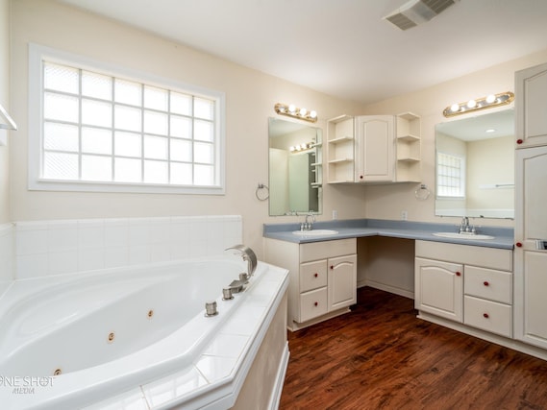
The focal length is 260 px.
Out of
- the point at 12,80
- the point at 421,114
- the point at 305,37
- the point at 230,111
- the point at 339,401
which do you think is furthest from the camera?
the point at 421,114

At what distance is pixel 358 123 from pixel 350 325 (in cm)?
215

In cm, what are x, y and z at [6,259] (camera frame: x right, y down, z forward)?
(-150, 31, 155)

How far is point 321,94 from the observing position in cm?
321

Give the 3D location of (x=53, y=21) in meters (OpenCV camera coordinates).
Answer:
(-1.48, -1.24, 1.84)

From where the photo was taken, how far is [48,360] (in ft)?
3.97

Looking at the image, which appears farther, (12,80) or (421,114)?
(421,114)

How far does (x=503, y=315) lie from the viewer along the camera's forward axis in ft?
6.41

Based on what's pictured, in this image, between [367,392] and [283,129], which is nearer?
[367,392]

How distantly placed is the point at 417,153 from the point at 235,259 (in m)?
2.41

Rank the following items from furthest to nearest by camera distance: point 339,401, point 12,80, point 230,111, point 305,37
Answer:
point 230,111 > point 305,37 > point 12,80 > point 339,401

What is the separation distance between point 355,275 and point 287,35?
228 centimetres

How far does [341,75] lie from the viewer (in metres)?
2.77

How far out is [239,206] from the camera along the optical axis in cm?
260

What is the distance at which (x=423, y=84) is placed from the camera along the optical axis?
9.49 feet

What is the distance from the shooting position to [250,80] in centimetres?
267

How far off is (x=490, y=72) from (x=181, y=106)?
9.81 ft

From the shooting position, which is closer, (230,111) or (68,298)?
(68,298)

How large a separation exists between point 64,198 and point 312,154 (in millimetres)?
2361

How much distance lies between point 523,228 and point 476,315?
0.80m

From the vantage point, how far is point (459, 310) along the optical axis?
2.20m

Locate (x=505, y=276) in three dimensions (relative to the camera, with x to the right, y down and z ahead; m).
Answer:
(1.78, 0.55, 1.95)

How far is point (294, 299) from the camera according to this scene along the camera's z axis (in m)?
2.33
